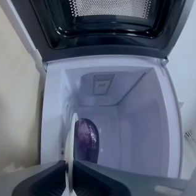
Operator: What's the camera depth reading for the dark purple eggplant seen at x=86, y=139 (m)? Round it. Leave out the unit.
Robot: 0.12
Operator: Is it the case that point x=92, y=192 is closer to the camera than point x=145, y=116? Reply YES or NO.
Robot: YES.
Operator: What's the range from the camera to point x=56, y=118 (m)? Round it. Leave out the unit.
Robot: 0.13
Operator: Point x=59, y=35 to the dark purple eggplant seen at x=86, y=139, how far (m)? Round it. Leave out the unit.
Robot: 0.16
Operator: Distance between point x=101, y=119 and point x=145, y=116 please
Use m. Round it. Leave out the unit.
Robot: 0.21
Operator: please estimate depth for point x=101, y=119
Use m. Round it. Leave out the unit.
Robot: 0.39
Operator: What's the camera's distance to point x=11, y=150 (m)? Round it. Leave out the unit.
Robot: 0.07
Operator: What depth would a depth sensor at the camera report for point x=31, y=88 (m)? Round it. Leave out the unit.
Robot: 0.13
